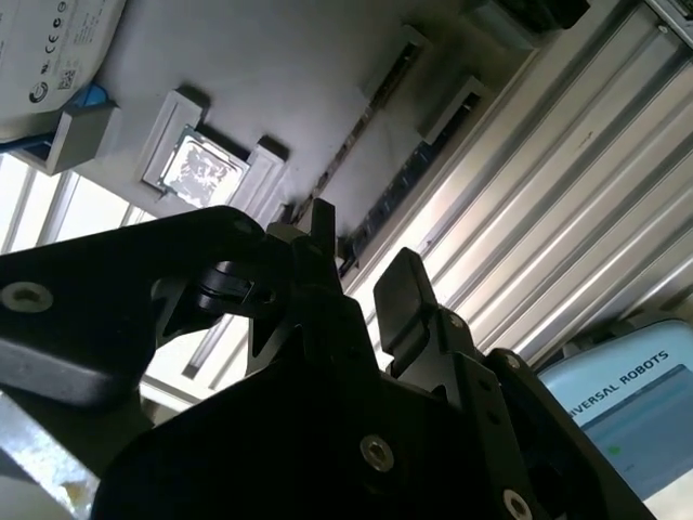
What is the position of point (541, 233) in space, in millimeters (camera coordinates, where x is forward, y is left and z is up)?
(257, -118, 16)

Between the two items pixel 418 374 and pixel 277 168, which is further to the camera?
pixel 277 168

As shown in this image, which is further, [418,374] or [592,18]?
[592,18]

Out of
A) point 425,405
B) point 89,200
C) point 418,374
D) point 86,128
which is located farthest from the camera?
point 89,200

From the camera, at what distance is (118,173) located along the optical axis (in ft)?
0.767

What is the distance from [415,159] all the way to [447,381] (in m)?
0.152

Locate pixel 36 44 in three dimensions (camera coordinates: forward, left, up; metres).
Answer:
(0.158, 0.115, 0.080)

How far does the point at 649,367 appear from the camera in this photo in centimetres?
26.0

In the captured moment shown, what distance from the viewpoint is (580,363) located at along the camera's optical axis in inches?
10.39

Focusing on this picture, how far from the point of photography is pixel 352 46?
0.203 m

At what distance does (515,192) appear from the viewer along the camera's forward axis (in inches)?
9.66

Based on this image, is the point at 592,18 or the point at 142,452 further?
the point at 592,18

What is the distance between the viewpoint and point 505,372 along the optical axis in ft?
0.351

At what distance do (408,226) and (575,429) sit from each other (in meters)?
0.172

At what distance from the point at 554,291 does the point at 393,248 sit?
11.0 cm

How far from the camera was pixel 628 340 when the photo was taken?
0.258m

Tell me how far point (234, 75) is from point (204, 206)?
0.069 metres

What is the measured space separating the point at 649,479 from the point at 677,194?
21.3 cm

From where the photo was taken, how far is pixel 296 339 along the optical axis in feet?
0.307

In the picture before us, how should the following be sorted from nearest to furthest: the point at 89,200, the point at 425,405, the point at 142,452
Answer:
the point at 142,452
the point at 425,405
the point at 89,200

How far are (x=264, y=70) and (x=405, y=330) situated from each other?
0.497ft

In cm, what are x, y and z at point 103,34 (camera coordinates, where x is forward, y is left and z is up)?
(19.0, 10.9, 10.1)

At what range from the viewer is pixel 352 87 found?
212mm
